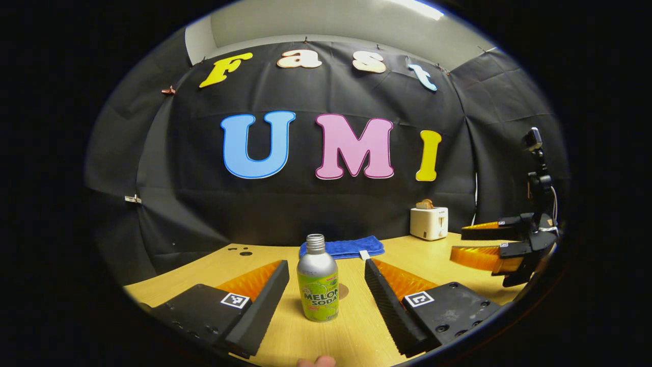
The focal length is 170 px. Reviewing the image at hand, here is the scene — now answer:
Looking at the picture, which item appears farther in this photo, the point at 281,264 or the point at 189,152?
the point at 189,152

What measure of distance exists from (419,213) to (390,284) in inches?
24.98

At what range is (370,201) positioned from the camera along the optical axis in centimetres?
63.6

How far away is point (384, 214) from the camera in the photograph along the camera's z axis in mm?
648

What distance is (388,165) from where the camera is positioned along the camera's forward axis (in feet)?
2.074

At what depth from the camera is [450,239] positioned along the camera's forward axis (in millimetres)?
483

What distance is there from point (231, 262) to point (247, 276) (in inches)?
18.00

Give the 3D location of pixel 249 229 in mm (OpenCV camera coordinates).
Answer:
(-312, 200, 593)

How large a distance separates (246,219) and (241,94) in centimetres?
64.1

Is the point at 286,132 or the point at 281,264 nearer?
the point at 281,264

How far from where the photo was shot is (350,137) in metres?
0.620

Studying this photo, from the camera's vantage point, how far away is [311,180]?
0.612 m

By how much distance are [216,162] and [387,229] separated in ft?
2.629

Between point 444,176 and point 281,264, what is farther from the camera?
point 444,176

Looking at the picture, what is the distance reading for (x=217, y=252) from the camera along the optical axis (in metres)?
0.494

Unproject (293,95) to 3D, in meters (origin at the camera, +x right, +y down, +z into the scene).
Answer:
(-0.140, -0.451, 0.596)

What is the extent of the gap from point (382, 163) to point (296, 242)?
501mm

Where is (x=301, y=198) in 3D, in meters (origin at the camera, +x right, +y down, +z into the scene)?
(-0.091, 0.051, 0.610)

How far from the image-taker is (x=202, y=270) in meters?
0.316

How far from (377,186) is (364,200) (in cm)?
8.4

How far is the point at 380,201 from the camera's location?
64.3cm
